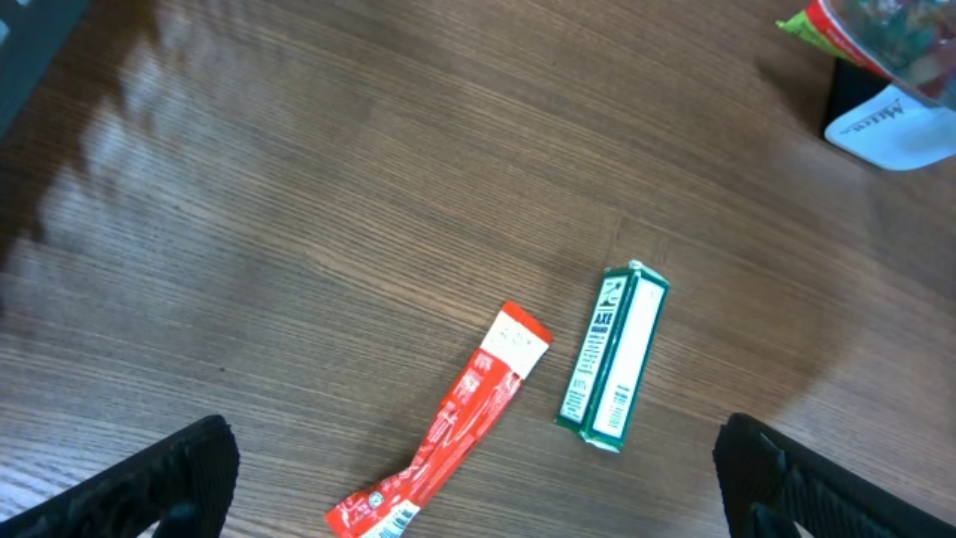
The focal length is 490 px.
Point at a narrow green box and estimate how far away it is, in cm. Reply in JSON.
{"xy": [599, 402], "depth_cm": 25.3}
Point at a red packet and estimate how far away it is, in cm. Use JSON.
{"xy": [377, 513], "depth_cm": 23.8}
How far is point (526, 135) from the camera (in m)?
0.293
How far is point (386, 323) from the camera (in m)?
0.259
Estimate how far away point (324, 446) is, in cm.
24.4
